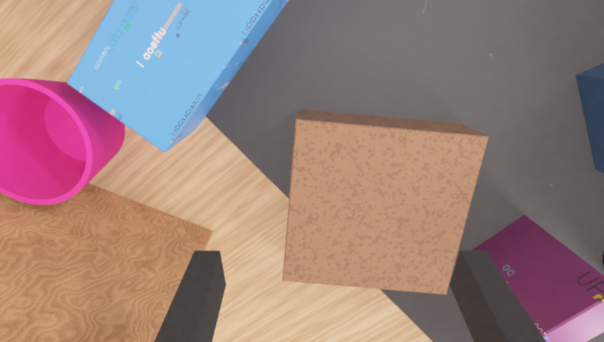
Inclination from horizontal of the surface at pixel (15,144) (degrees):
81
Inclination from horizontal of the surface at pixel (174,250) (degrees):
90
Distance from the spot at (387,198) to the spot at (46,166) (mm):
205
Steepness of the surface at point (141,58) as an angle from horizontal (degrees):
0
